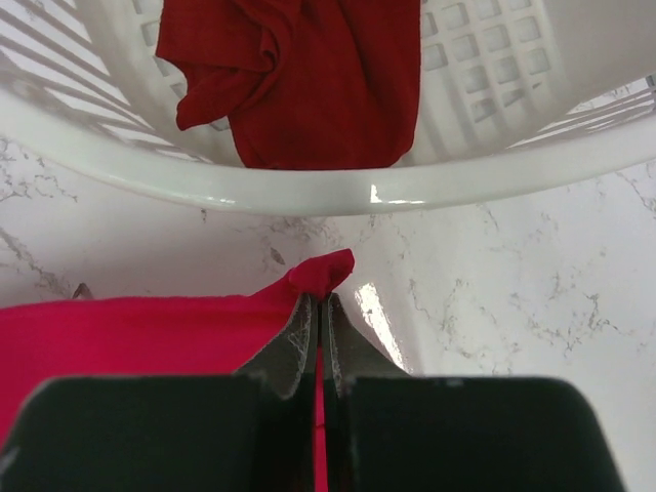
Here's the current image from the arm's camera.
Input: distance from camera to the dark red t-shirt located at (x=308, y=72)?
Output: Around 23.4 cm
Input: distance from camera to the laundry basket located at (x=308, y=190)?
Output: Around 10.3 cm
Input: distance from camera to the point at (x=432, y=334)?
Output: Around 26.8 cm
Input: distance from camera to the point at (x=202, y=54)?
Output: Around 22.9 cm
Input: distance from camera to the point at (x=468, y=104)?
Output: Around 26.6 cm
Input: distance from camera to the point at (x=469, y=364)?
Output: Around 26.9 cm
